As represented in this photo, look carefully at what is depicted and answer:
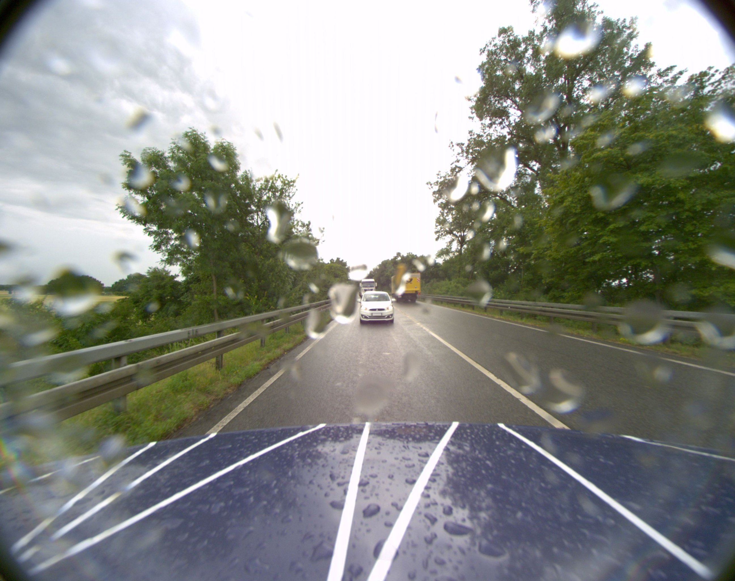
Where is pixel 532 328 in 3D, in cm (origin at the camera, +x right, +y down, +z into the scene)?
(650, 138, 1024)

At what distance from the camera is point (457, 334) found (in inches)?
362

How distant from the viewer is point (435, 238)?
48225 mm

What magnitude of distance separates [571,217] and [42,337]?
22643 millimetres

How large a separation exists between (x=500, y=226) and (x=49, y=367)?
26.9m

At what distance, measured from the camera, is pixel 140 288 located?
58.8 ft

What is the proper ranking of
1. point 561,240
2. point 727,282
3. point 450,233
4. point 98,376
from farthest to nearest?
point 450,233
point 561,240
point 727,282
point 98,376

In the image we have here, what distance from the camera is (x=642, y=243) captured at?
859 centimetres

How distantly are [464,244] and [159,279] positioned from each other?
4746 centimetres

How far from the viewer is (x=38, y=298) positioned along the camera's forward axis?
1014 cm

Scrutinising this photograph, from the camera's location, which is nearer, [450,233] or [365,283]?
[365,283]

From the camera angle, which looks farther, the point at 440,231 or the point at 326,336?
the point at 440,231

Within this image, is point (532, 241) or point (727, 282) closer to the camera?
point (727, 282)

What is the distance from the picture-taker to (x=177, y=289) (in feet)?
62.7

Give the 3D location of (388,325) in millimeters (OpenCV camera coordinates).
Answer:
(908, 1489, 11868)

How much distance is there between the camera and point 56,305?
11139 millimetres

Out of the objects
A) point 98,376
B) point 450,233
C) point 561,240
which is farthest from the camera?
point 450,233

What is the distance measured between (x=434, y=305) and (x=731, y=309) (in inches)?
677

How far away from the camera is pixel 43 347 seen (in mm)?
9970

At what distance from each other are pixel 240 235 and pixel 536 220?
17.8 meters

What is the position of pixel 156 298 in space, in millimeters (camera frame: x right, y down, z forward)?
(-14427, 317, 17527)

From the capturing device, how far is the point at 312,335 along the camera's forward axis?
369 inches

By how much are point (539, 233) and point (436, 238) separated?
33111 millimetres
